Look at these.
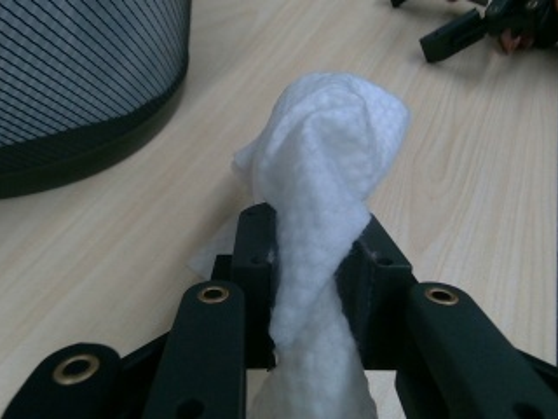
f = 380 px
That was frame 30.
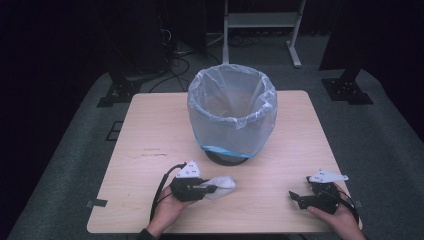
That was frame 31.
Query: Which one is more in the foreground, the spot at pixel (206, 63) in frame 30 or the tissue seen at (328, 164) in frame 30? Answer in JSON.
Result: {"value": "tissue seen at (328, 164) in frame 30"}
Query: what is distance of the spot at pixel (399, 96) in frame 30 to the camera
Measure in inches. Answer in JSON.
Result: {"value_in": 10.2}
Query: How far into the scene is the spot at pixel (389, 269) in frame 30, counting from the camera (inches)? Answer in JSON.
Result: {"value_in": 3.0}
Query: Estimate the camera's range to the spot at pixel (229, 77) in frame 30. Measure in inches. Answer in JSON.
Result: {"value_in": 9.3}
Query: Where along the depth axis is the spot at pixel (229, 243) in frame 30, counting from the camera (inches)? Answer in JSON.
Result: {"value_in": 6.6}
